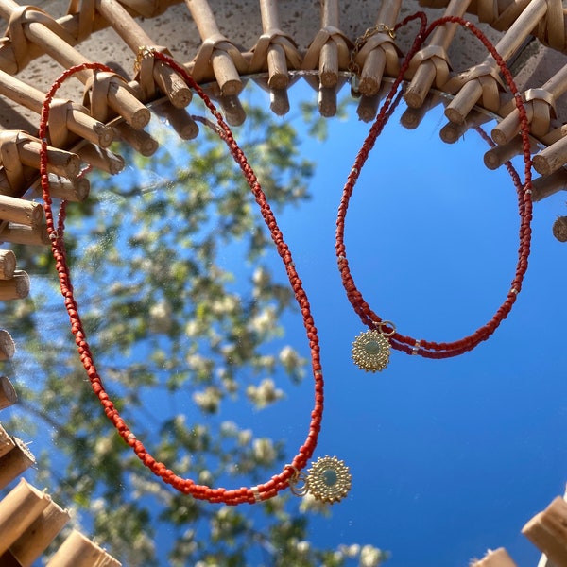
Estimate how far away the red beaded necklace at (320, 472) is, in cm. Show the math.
Edge pixels: (145, 50), (264, 499)
Physical size ~ 16.0 cm
Size in the image = sqrt((264 - 145)**2 + (499 - 50)**2) = 465 px
Focal length ~ 630 px
Distance from the camera = focal length * physical size / size in the image = 630 * 16.0 / 465 = 21.7 cm
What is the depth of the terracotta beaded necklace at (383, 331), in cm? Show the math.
Edge pixels: (423, 13), (423, 357)
Physical size ~ 12.9 cm
Size in the image = 357 - 13 = 344 px
Distance from the camera = focal length * physical size / size in the image = 630 * 12.9 / 344 = 23.6 cm
